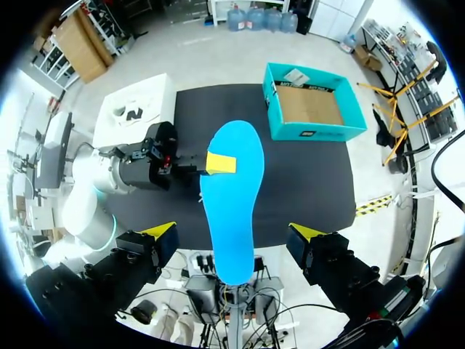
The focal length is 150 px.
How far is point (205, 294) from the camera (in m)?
0.86
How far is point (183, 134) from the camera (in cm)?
60.6
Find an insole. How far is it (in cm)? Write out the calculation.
Location: (229, 194)
Opposite edges: (202, 199), (254, 204)
Size in pixels = sqrt((254 - 202)**2 + (204 - 199)**2) = 52 px
Actual size ~ 7.1 cm
Depth = focal length * actual size / size in pixels = 150 * 7.1 / 52 = 20.5 cm
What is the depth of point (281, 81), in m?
0.59
